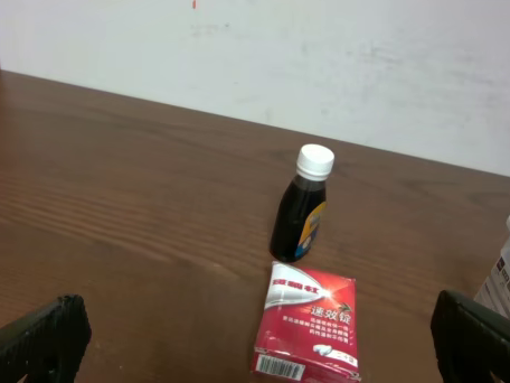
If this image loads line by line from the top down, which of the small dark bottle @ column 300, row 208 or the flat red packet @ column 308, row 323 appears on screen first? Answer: the small dark bottle
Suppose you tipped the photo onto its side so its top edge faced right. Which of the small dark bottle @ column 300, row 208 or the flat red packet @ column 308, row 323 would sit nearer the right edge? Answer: the small dark bottle
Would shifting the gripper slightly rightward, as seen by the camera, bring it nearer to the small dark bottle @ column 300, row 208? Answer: yes
